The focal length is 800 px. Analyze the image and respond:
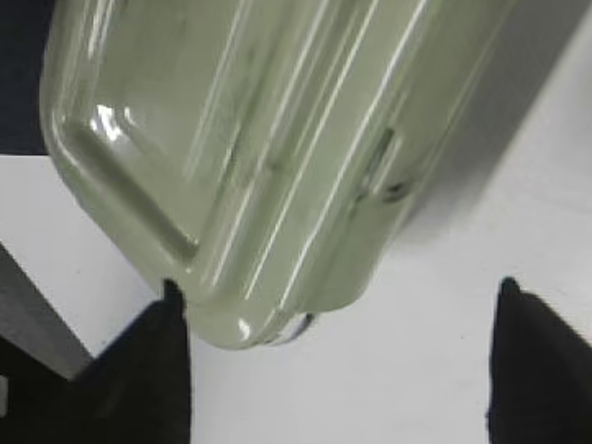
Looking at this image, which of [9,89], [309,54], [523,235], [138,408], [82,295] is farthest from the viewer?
[82,295]

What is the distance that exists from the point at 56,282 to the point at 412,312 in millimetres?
197

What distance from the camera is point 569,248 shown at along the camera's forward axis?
0.621 feet

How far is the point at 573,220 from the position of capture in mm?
187

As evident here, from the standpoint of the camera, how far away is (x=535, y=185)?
0.629ft

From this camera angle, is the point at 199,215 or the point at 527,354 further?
the point at 199,215

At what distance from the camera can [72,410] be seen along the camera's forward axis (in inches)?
3.48

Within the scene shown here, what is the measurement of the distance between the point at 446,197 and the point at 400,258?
2.5 cm

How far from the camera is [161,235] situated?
0.642 ft

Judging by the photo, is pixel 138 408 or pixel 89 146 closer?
pixel 138 408

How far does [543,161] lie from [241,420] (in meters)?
0.16

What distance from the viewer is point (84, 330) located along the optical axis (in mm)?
361

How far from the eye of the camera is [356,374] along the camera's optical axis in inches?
9.87

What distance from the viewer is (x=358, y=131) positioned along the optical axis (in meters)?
0.15

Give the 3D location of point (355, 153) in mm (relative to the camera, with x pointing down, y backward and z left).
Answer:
(-13, -156, -12)

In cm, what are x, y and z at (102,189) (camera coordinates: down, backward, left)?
(-0.8, -20.8, 4.9)

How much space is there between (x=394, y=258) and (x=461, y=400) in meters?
0.04

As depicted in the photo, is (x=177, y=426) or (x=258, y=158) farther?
(x=258, y=158)

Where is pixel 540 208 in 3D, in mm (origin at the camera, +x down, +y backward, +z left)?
(-3, -193, -59)

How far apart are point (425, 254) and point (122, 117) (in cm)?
8.8

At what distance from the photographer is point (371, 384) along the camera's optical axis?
0.25m

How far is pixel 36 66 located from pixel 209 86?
11.6cm

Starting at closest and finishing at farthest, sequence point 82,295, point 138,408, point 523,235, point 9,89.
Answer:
point 138,408, point 523,235, point 9,89, point 82,295
